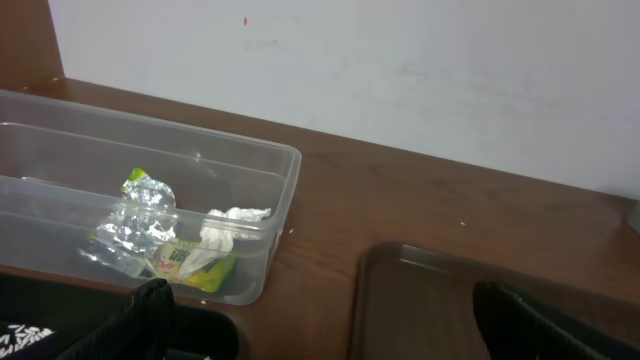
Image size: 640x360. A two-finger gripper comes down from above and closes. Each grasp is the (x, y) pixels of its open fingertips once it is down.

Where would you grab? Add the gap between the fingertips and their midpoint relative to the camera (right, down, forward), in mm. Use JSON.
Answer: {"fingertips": [[430, 245], [436, 279]], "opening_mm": 55, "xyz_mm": [125, 91, 365]}

